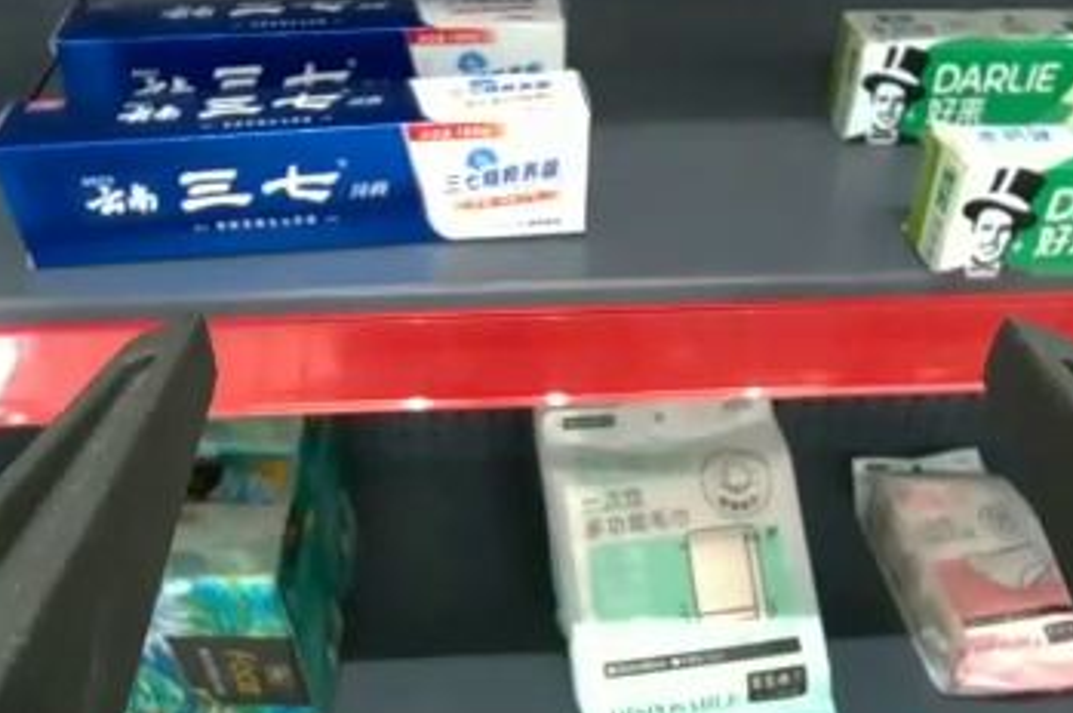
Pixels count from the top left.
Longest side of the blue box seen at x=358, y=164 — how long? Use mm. roughly 226 millimeters
